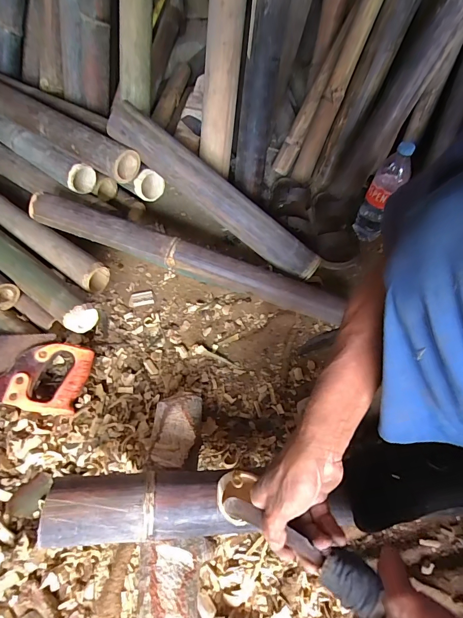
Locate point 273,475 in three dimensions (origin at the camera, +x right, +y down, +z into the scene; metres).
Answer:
(0.043, 0.169, 0.362)

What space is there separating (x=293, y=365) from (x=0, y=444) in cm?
50.2

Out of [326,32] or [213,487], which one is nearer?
[213,487]

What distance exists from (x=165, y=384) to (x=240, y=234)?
327 mm

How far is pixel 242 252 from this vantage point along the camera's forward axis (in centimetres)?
83.7

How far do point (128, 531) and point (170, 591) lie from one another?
0.09m

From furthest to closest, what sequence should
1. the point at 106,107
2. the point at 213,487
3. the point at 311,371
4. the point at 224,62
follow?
1. the point at 106,107
2. the point at 224,62
3. the point at 311,371
4. the point at 213,487

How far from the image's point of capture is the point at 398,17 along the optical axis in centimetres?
78.3

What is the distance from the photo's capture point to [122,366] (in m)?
0.65

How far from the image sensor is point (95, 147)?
2.224 feet

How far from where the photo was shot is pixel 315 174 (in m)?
0.96

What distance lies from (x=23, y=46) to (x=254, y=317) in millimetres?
1025

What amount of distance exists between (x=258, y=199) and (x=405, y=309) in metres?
0.72

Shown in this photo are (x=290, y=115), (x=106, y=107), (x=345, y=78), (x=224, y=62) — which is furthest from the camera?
(x=290, y=115)

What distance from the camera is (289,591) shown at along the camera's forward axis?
464mm

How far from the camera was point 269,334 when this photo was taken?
70.7 cm

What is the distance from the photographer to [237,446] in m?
0.58

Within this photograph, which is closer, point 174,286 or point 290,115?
point 174,286

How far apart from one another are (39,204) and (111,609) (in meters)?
0.65

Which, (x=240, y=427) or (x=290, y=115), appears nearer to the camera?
(x=240, y=427)

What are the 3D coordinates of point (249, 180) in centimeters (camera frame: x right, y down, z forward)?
(4.2, -30.0, 83.4)

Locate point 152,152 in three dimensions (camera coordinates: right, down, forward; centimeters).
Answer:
(-14.8, -29.4, 67.3)

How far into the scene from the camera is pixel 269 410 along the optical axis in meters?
0.61
